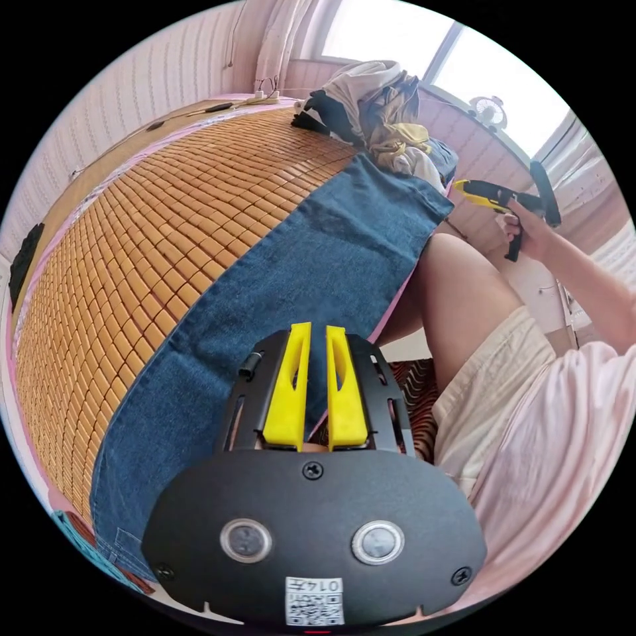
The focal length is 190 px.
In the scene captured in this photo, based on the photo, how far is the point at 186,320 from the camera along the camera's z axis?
0.681ft

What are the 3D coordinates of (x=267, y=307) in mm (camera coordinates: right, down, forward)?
(-66, -22, 231)

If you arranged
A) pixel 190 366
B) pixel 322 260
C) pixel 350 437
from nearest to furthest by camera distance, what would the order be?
pixel 350 437
pixel 190 366
pixel 322 260

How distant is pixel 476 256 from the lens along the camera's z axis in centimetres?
27.2

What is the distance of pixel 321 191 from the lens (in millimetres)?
304

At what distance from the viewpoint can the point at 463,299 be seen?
25.7 centimetres

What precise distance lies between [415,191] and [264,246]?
0.39 metres

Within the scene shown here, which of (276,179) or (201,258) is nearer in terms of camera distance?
(201,258)

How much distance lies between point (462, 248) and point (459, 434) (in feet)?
1.12

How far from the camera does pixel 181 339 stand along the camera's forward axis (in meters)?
0.20

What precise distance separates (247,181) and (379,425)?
471 mm

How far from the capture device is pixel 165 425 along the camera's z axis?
16.5 centimetres

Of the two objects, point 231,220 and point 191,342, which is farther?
point 231,220

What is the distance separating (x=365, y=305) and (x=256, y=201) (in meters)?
0.28

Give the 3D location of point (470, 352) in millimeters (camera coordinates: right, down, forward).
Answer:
(219, 39, 219)

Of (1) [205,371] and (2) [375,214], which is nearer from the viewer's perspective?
(1) [205,371]

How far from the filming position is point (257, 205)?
0.30m

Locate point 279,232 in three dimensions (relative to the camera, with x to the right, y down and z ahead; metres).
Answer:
(-0.062, -0.143, 0.265)

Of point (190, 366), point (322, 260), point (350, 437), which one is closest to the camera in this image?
point (350, 437)

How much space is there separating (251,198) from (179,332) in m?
0.28

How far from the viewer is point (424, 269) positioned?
35.2cm

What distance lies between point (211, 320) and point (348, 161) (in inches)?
21.39

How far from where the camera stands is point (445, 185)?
0.43 meters
